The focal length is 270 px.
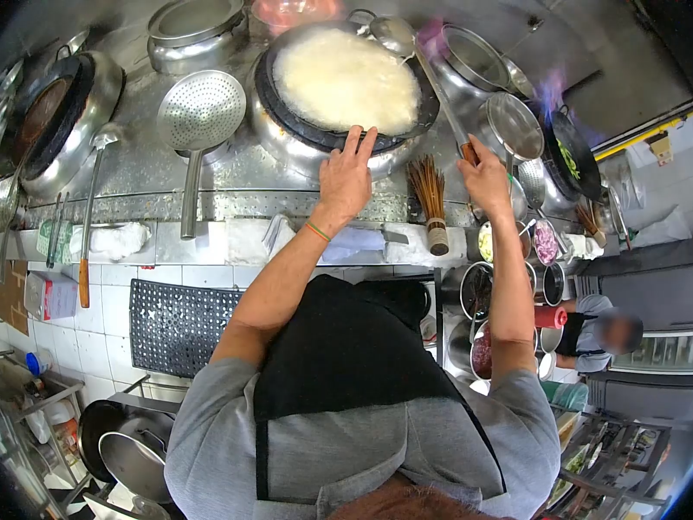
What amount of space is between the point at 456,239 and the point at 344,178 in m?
0.389

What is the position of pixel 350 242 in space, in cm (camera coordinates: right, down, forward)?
(0.8, -3.8, 57.1)

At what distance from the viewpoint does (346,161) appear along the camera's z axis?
16.43 inches

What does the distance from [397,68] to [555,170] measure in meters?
0.748

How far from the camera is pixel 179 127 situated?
517 mm

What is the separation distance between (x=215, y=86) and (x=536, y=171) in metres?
1.119

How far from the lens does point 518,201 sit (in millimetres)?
727

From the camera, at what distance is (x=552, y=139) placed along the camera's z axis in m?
0.729

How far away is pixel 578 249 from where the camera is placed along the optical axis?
840mm

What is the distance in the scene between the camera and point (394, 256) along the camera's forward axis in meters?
0.615

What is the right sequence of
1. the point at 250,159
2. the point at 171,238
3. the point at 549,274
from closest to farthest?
the point at 171,238, the point at 250,159, the point at 549,274

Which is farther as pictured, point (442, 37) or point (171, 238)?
point (442, 37)

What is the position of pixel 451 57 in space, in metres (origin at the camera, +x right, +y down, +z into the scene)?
(0.355, -0.679, 0.658)

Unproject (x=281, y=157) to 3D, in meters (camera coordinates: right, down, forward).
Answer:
(-0.168, -0.260, 0.637)

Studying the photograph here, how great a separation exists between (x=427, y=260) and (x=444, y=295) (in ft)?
0.426

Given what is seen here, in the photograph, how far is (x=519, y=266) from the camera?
1.173ft

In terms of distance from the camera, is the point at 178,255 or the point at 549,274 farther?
the point at 549,274

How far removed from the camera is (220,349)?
319 millimetres

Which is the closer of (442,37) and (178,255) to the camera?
(178,255)

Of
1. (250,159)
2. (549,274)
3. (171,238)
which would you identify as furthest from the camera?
(549,274)

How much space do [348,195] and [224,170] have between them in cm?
37.6

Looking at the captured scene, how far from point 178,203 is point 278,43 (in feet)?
1.517

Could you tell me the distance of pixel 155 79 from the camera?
1.667 ft
